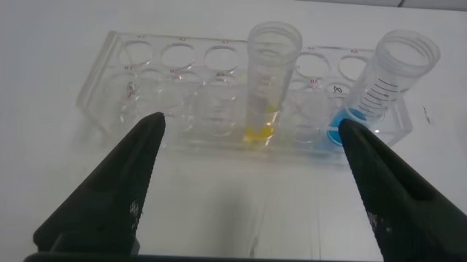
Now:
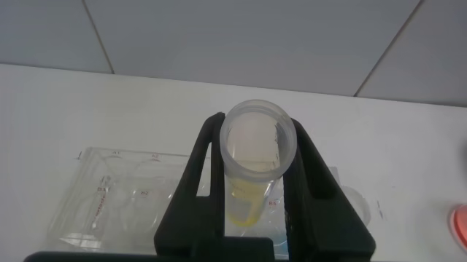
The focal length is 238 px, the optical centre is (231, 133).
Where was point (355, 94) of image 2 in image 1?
[400, 5]
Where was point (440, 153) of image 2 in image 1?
out of view
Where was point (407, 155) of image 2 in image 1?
[458, 64]
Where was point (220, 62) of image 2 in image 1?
out of view
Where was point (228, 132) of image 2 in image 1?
moved
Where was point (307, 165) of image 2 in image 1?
on the gripper
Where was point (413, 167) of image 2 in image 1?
[464, 76]
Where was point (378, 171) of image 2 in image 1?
[422, 80]
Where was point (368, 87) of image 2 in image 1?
out of view
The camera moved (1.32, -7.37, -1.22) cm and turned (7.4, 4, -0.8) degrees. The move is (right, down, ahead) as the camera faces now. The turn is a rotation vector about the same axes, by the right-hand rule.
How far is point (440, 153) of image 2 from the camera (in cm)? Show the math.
Same point in image 1: out of view, so can't triangulate
Estimated depth ~ 33.9 cm
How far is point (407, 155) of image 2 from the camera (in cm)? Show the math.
Same point in image 1: (458, 64)
Lens distortion: small
Corrected for the turn = (458, 64) rotated by (-7.4, -4, 0.8) degrees = (424, 102)
Parallax in y = 102 - 155 = -53 px
Pixels from centre = 102 - 133 = -31 px
Depth = (focal length * move down - pixels from centre * move ahead) / parallax = (238 * (-7.37) - (-31) * (-1.22)) / (-53) = (-1754.06 - 37.82) / (-53) = -1791.88 / (-53) = 33.8 cm
